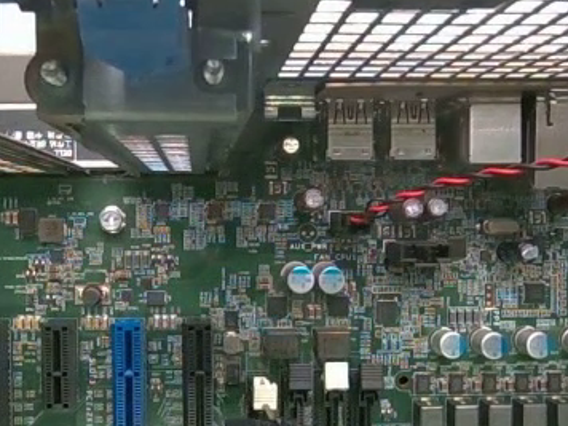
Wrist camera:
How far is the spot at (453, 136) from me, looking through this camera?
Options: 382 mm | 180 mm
180 mm

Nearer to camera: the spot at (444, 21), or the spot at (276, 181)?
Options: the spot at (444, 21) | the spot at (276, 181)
the spot at (444, 21)

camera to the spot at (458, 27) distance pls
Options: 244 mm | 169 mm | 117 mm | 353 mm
117 mm

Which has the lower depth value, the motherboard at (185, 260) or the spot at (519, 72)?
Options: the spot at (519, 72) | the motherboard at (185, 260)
the spot at (519, 72)

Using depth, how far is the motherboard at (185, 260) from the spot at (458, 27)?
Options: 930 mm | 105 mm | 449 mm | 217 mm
105 mm

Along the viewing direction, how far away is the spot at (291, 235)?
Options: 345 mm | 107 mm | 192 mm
192 mm

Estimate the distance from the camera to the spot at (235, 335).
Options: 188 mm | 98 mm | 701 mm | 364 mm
188 mm

